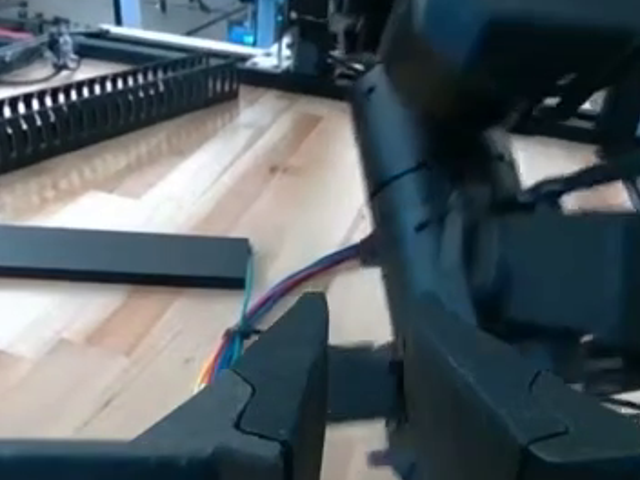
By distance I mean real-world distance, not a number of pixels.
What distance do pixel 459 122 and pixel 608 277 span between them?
6.7cm

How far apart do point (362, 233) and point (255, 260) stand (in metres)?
0.093

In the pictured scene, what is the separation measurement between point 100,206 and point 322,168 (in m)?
0.205

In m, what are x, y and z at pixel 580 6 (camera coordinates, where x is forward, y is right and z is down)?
(0.142, 0.063, -0.057)

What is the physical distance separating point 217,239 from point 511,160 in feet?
0.828

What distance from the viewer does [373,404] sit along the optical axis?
15.3 cm

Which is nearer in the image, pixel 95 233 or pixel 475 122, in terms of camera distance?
pixel 475 122

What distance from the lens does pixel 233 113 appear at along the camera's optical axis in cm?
66.2

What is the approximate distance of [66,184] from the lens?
484 millimetres

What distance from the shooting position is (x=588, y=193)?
22.23 inches

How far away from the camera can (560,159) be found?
2.068 feet

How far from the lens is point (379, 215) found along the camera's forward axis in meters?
0.212

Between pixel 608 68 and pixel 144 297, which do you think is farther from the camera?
pixel 144 297

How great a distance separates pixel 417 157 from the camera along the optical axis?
203 mm

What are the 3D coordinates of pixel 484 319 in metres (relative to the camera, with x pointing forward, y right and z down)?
(0.182, 0.050, 0.024)

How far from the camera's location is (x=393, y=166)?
0.207m

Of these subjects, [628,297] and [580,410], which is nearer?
[580,410]

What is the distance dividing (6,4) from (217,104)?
407.4 cm

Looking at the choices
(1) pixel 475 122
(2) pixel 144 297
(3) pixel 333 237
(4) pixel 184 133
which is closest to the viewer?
(1) pixel 475 122

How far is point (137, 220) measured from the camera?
44.7 cm

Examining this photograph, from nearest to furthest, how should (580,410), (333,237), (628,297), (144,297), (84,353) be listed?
1. (580,410)
2. (628,297)
3. (84,353)
4. (144,297)
5. (333,237)

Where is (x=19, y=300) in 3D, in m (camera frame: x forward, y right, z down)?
(0.355, -0.184, 0.037)

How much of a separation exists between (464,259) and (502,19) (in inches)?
2.98
